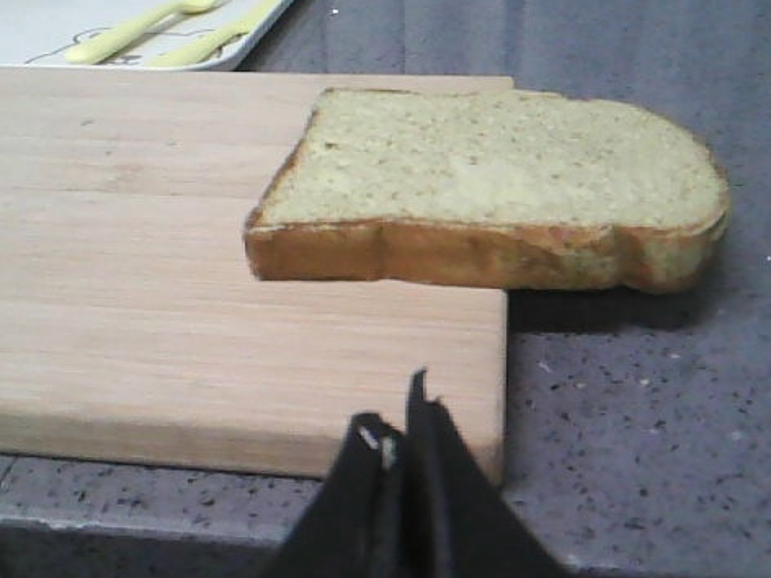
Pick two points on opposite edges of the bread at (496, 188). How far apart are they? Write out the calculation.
Actual span ≈ 14.1 cm
Opposite edges: (273, 182), (728, 195)
Span in pixels = √((728 - 273)² + (195 - 182)²) = 455 px
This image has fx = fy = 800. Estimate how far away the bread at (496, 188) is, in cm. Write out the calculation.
Depth = focal length · actual span / span in pixels = 800 · 14.1 / 455 = 24.8 cm
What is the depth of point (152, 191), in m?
0.293
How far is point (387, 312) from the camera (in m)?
0.227
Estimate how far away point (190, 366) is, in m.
0.209
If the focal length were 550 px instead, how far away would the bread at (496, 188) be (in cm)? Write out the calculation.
Depth = focal length · actual span / span in pixels = 550 · 14.1 / 455 = 17.0 cm
